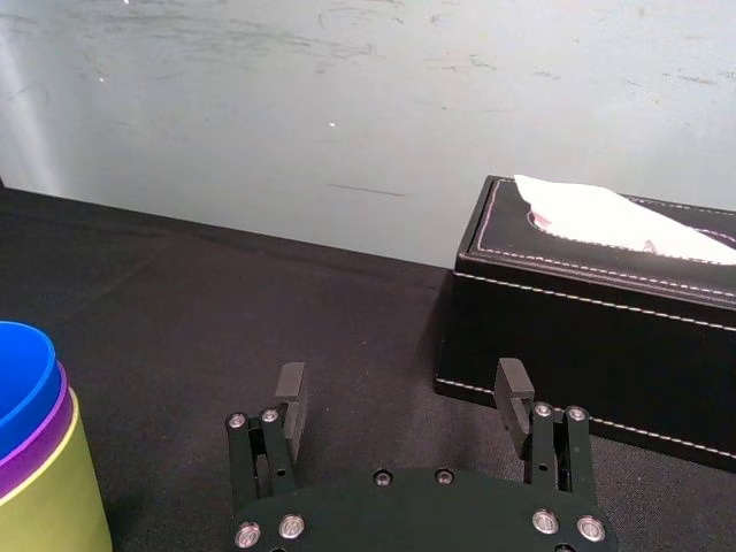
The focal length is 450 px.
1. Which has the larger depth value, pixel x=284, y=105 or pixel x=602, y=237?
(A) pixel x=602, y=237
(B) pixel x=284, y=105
B
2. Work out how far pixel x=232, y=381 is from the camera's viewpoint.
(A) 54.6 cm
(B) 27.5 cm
B
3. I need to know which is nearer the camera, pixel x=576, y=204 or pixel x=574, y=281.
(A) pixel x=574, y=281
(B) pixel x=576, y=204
A
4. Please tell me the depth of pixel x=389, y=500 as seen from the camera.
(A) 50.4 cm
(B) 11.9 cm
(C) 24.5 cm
B
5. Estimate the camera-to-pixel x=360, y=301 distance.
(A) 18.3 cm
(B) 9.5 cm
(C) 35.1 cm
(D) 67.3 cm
C
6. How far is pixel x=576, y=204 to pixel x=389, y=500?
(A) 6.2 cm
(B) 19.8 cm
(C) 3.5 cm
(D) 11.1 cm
B
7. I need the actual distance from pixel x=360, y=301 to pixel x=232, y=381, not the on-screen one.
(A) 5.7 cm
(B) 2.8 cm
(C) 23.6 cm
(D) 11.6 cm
D
